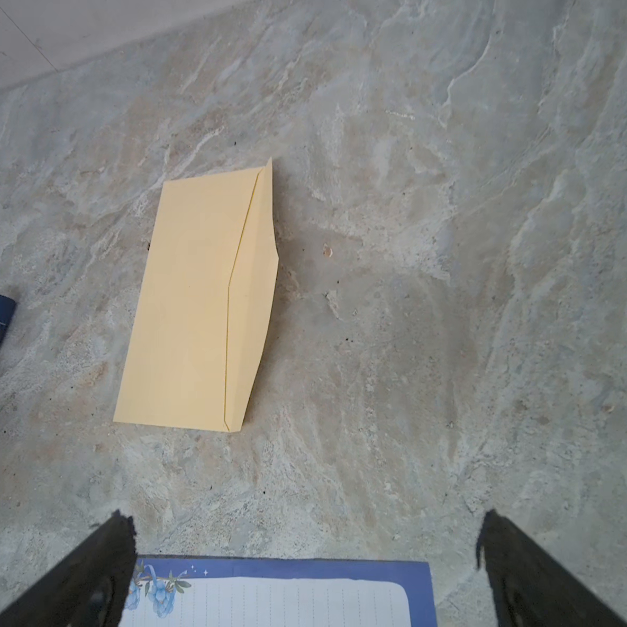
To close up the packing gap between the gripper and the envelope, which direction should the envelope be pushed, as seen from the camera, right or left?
right

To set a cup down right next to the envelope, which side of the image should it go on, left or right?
left

